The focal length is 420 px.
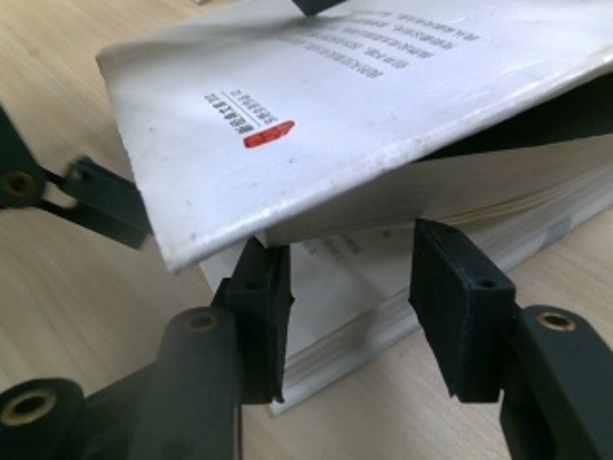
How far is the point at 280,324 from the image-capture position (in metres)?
0.080

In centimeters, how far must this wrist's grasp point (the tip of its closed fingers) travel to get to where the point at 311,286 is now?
3.0

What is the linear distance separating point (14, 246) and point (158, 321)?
0.069 metres

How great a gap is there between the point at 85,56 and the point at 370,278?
19.1 cm

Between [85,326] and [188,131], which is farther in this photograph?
[85,326]

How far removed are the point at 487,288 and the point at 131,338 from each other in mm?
120

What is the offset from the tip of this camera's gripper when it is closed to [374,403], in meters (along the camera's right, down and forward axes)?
(0.010, 0.048, 0.018)

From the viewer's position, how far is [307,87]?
0.083 metres

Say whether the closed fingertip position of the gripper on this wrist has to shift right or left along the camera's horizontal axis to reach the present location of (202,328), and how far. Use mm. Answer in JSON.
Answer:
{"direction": "left", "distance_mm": 28}

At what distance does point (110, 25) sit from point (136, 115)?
0.627ft

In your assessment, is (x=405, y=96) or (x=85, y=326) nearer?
(x=405, y=96)

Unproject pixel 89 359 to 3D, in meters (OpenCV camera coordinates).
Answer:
(-0.073, 0.043, 0.140)

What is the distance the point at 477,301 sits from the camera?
0.070 meters

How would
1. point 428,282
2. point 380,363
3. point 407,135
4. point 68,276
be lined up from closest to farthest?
point 407,135, point 428,282, point 380,363, point 68,276

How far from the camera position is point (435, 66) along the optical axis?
0.074 meters

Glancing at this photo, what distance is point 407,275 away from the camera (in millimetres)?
137

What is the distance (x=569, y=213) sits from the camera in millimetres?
152

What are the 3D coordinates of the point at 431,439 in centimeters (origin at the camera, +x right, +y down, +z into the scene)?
(3.8, 6.3, 12.4)

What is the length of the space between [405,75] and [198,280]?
0.108m

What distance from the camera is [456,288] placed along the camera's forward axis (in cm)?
7.4

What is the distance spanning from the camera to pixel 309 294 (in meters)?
0.136

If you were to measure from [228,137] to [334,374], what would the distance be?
91 millimetres

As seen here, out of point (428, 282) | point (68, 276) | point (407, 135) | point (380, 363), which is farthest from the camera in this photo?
point (68, 276)

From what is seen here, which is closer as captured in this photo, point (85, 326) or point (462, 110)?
point (462, 110)

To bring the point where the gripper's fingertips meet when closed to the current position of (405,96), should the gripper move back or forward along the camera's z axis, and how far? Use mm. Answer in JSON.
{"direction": "back", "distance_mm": 44}

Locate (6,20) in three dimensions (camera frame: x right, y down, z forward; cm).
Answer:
(-16.9, -11.8, 23.6)

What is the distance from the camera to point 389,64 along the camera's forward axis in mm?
81
